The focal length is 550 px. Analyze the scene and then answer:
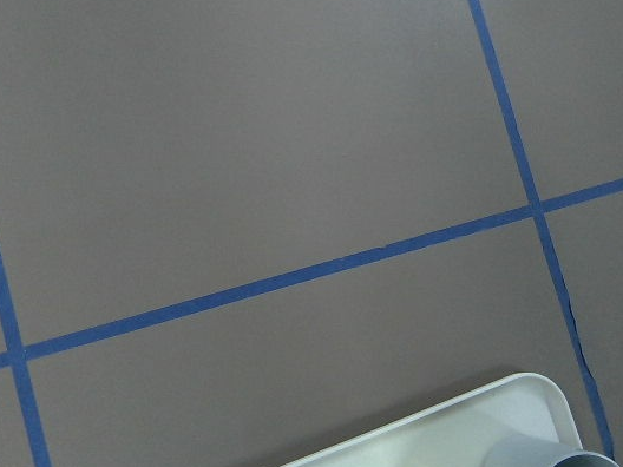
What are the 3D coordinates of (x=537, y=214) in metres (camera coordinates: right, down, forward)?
(0.183, -0.016, 0.441)

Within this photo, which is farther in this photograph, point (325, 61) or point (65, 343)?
point (325, 61)

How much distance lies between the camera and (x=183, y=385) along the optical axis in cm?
39.0

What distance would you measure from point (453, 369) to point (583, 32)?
306 mm

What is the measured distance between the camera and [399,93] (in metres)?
0.43

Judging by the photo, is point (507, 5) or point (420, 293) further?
point (507, 5)

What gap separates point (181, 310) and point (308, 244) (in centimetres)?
10.3

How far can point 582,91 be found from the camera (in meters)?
0.46

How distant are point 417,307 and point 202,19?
27.4cm

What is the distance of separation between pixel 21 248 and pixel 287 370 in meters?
0.20

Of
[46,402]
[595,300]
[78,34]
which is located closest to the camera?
[46,402]

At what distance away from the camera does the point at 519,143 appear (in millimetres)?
444

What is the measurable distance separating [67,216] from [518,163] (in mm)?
347

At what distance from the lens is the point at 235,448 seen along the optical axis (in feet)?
1.28

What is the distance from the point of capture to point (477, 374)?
0.42m

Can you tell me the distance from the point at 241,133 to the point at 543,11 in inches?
10.96

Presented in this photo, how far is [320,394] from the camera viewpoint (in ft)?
1.32

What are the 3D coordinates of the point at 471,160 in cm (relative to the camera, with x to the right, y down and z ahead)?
(12.8, -5.8, 43.6)

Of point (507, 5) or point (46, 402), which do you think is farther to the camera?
point (507, 5)

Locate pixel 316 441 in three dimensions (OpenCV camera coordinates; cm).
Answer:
(0.4, 15.0, 40.0)

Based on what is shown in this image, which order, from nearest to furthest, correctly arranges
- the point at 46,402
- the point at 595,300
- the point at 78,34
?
the point at 46,402 < the point at 78,34 < the point at 595,300

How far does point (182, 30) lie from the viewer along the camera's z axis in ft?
1.35

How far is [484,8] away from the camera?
450mm
